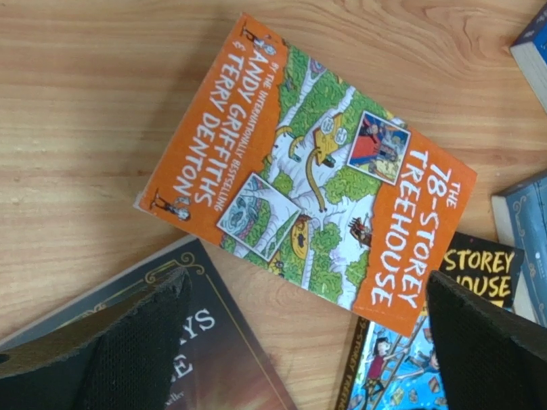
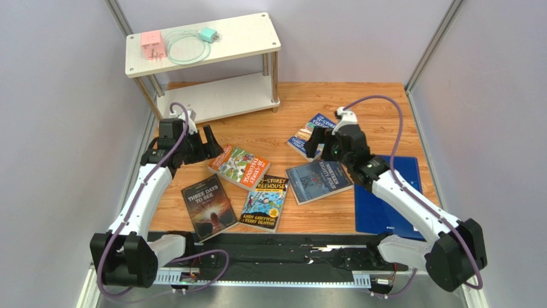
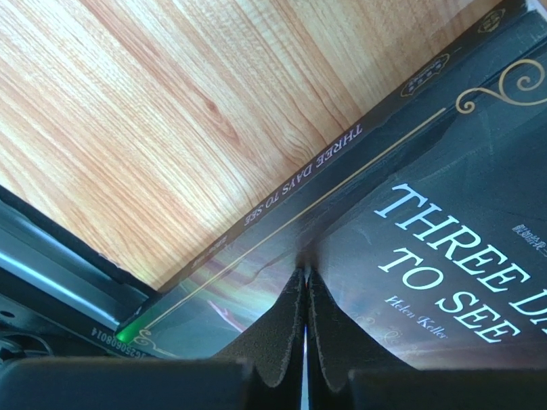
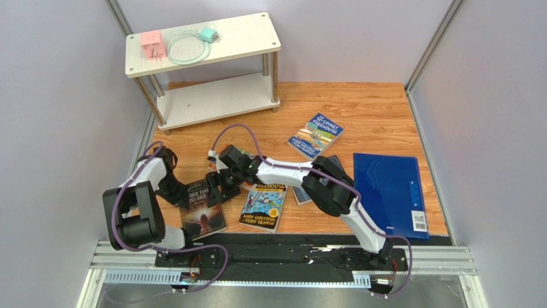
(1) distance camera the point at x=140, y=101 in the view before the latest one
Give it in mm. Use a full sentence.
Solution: Relative to the camera, the point at x=140, y=101 in the view before the latest one sits at a depth of 117 mm.
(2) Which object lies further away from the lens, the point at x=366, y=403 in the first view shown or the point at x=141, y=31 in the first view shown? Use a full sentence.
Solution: Between the point at x=366, y=403 in the first view shown and the point at x=141, y=31 in the first view shown, the object deeper in the scene is the point at x=366, y=403 in the first view shown.
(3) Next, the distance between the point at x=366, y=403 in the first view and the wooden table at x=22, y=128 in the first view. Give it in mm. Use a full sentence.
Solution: The segment joining the point at x=366, y=403 in the first view and the wooden table at x=22, y=128 in the first view has a length of 295 mm.
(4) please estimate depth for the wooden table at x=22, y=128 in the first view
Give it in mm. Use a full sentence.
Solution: Measured from the camera, the wooden table at x=22, y=128 in the first view is 253 mm away.
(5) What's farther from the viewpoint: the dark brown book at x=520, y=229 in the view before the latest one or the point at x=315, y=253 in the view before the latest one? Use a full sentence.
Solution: As for the dark brown book at x=520, y=229 in the view before the latest one and the point at x=315, y=253 in the view before the latest one, the farther away is the point at x=315, y=253 in the view before the latest one.
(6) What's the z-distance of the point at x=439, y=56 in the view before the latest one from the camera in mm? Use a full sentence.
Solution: Measured from the camera, the point at x=439, y=56 in the view before the latest one is 94 mm away.
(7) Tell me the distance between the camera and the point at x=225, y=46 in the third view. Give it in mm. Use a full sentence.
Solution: The picture puts the point at x=225, y=46 in the third view at a depth of 102 mm.
